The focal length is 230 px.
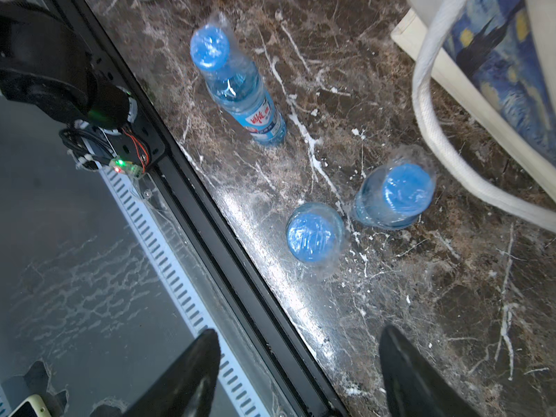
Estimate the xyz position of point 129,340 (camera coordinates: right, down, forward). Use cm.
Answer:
(-22.2, 18.5, 37.4)

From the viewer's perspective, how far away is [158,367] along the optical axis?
36.1 cm

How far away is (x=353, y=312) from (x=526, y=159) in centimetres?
27.8

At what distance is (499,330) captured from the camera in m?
0.259

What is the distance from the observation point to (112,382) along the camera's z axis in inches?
14.84

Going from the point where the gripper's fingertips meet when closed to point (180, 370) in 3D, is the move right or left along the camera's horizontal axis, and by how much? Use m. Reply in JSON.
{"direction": "left", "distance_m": 0.038}

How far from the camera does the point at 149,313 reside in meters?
0.369

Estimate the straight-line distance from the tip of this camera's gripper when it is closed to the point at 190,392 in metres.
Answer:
0.042

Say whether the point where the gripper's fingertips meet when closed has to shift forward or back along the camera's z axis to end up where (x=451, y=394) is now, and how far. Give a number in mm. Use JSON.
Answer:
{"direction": "back", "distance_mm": 35}

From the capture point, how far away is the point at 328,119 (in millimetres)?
322

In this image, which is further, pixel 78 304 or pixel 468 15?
pixel 78 304

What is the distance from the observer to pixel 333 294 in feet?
1.013

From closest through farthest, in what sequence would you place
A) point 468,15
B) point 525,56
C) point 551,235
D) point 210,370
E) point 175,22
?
1. point 210,370
2. point 525,56
3. point 468,15
4. point 551,235
5. point 175,22

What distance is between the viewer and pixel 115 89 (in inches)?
14.05

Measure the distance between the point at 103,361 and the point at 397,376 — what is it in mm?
462

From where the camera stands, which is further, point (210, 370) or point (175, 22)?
point (175, 22)

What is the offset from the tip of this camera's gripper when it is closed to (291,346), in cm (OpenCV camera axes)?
(1.0, 12.7, 22.7)

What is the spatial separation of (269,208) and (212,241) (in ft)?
0.329

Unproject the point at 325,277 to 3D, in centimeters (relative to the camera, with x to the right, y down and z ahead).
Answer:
(6.6, 8.7, 31.2)

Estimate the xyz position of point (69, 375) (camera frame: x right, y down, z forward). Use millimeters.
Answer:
(-321, 242, 395)

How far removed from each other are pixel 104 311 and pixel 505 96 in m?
0.551

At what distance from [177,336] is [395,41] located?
1.624 feet

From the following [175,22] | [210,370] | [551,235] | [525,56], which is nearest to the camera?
[210,370]

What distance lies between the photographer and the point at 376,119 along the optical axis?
1.002ft

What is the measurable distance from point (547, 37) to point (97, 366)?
59.3cm

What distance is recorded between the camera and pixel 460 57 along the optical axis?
0.679 feet

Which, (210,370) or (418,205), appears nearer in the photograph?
(210,370)
